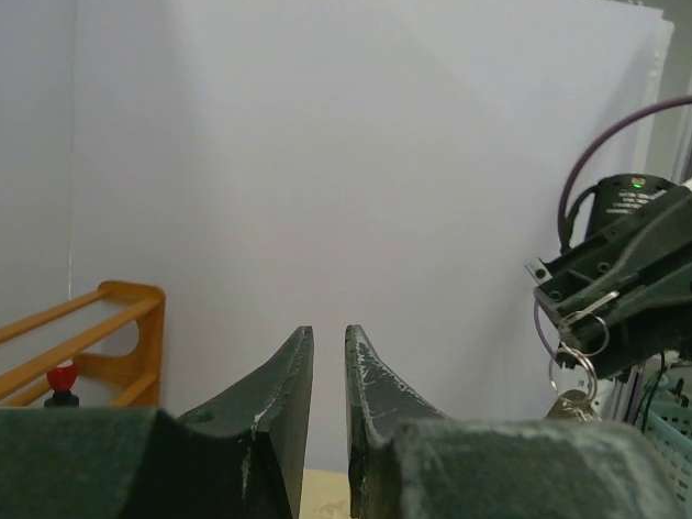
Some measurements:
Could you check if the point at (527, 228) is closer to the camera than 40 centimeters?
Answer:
No.
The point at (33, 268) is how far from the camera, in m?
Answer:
~0.686 meters.
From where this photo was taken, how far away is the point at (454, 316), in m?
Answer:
~0.786 meters.
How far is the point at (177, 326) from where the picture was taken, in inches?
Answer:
~30.8 inches.
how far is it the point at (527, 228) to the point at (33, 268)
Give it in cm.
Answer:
~83.9 centimeters.
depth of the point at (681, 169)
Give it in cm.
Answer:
~71.9 centimeters.
